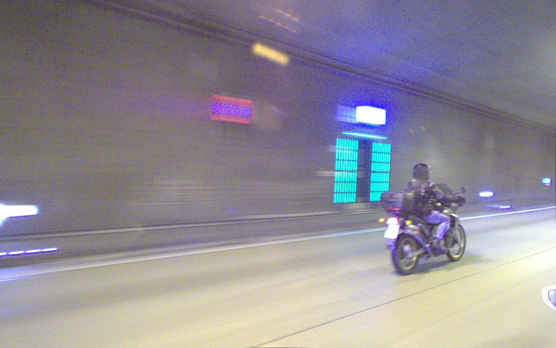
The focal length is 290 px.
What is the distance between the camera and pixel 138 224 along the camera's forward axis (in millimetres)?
6556

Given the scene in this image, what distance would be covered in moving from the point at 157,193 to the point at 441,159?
487 inches

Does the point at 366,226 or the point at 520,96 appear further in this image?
the point at 520,96

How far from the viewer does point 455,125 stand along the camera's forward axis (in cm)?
1392

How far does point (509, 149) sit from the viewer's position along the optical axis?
1765 cm

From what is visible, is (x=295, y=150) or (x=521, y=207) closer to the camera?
(x=295, y=150)

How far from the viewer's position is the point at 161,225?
21.9 ft

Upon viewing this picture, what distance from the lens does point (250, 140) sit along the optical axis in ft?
26.1

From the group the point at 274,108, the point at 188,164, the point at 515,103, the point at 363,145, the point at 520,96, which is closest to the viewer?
the point at 188,164

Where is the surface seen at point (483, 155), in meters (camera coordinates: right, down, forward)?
(11.27, -1.11, 15.79)

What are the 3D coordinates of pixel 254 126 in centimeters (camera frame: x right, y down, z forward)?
(-71, -133, 792)

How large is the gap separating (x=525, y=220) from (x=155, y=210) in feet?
39.0

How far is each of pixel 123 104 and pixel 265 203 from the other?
168 inches

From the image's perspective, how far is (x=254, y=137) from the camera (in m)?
7.95

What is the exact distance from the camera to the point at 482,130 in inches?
605

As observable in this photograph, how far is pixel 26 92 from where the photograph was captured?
5.36 m

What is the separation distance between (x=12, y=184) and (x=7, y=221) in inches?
26.8

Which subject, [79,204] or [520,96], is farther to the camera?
[520,96]

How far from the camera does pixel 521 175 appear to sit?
62.2 feet

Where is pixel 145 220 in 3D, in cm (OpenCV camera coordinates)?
(-311, 98, 659)

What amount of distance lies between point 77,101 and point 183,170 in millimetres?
2497

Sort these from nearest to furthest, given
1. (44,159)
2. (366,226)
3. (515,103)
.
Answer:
(366,226)
(44,159)
(515,103)

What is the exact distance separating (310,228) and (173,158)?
3.96 meters
